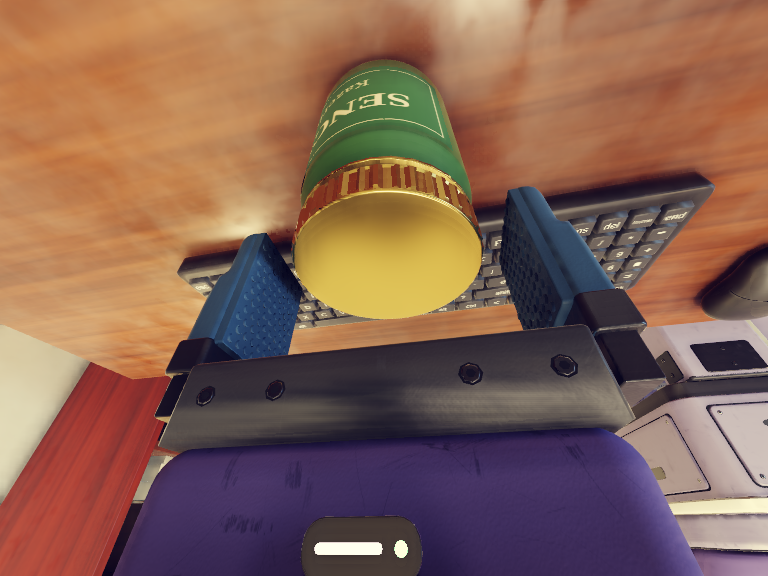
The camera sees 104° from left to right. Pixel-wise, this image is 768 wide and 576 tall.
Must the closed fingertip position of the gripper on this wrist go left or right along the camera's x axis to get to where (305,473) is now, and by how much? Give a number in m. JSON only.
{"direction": "left", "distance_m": 0.016}

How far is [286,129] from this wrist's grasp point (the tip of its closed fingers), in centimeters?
12.6

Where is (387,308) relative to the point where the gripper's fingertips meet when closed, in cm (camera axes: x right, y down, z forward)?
(0.0, 2.8, 1.3)

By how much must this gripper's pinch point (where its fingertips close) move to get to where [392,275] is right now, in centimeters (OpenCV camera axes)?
(0.2, 1.3, -0.6)

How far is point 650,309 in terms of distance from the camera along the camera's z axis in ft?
1.21

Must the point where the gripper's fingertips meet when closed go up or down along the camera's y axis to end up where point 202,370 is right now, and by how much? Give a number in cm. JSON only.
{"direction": "down", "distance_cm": 3.9}

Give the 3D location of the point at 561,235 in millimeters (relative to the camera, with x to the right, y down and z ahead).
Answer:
(52, -15, 88)

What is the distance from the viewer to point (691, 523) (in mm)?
458

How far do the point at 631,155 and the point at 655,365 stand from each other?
0.22 m

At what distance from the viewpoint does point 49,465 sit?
0.69 metres

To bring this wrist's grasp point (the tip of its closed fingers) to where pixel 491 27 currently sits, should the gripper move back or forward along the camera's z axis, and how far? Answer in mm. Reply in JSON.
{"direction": "forward", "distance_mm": 25}

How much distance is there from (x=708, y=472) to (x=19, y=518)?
1224mm

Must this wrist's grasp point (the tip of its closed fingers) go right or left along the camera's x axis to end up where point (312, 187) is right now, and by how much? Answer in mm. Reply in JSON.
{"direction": "left", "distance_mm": 31}

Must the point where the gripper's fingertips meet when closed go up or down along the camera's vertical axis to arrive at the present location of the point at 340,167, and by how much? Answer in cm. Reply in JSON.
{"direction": "up", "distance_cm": 2.5}

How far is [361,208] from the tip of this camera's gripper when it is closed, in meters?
0.04

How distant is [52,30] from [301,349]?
37.1 centimetres

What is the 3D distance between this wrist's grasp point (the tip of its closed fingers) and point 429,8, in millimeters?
125

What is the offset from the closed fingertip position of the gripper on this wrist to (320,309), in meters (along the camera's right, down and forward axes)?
(-0.072, 0.041, 0.198)

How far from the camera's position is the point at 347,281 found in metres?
0.13

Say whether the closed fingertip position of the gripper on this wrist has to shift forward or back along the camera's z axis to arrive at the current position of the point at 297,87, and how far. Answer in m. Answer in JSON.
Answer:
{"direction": "forward", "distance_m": 0.046}
